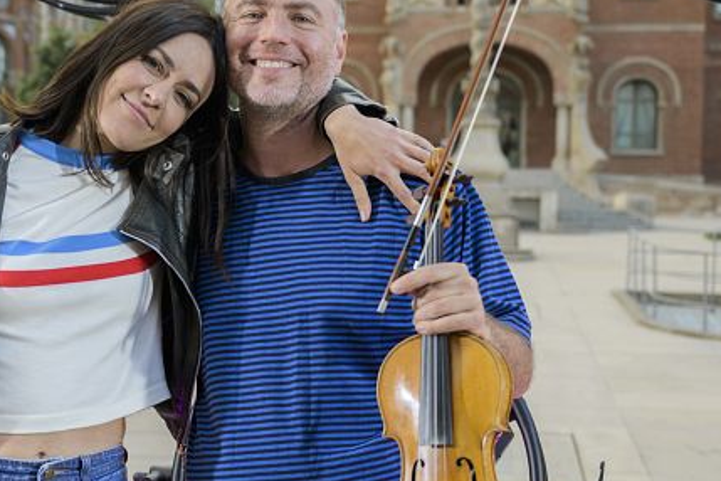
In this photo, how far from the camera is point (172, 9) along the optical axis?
235 cm

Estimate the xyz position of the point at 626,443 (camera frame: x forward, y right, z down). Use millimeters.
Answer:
(8515, 1673, 1279)

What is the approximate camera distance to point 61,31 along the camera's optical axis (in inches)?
1428

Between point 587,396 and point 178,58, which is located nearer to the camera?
point 178,58

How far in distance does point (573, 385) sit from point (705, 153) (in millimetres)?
34085

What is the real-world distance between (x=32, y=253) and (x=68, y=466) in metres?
0.37

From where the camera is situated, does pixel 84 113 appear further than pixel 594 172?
No

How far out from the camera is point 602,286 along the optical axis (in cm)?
1877

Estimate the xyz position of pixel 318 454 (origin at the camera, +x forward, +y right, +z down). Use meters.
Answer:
(2.30, -0.07, 0.37)

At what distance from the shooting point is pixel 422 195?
2363 millimetres

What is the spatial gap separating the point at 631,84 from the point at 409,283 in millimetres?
41371

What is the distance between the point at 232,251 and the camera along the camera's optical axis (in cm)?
240

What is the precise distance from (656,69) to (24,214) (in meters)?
41.2

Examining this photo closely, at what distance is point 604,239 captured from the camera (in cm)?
3027

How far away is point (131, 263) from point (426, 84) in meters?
39.2

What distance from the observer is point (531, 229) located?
33.4 meters

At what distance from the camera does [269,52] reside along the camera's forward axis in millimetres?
2406

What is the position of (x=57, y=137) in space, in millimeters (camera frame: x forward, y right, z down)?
(2449, -558, -191)

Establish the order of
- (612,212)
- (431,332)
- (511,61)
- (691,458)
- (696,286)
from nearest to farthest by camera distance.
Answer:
(431,332), (691,458), (696,286), (612,212), (511,61)

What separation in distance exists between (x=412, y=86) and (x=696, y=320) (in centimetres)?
2421

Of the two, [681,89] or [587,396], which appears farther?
[681,89]

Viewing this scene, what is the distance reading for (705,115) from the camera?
43337 mm

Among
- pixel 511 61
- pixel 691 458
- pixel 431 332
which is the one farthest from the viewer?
pixel 511 61
